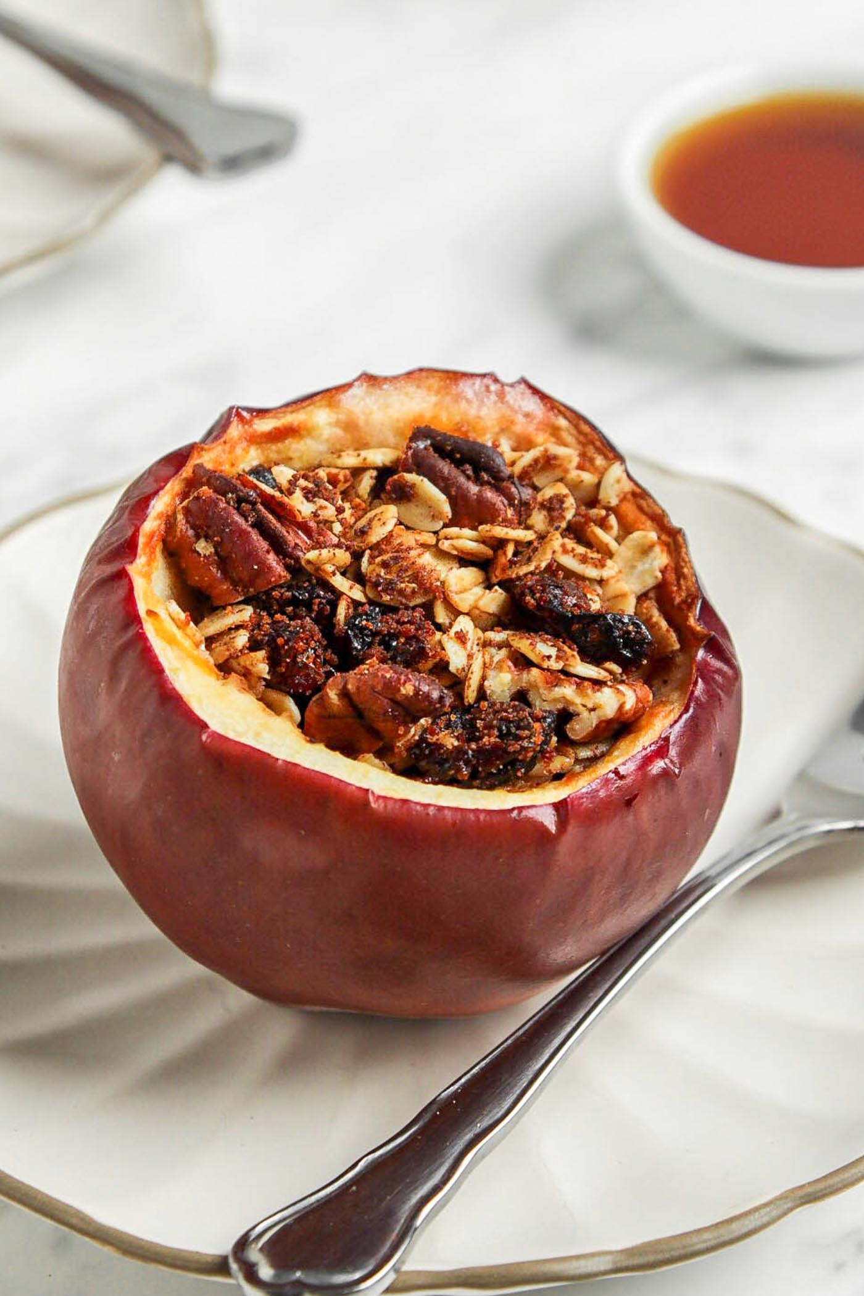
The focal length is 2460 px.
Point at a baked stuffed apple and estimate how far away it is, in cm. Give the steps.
Location: (397, 696)
Edges: (60, 670), (739, 722)
Apparent size = √((739 - 60)² + (722 - 670)²) = 681 px
True size ≈ 7.9 cm
Depth = focal length · true size / apparent size = 2460 · 7.9 / 681 = 28.5 cm
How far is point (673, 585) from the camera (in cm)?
30.1
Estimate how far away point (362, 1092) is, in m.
0.296
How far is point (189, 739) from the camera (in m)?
0.272
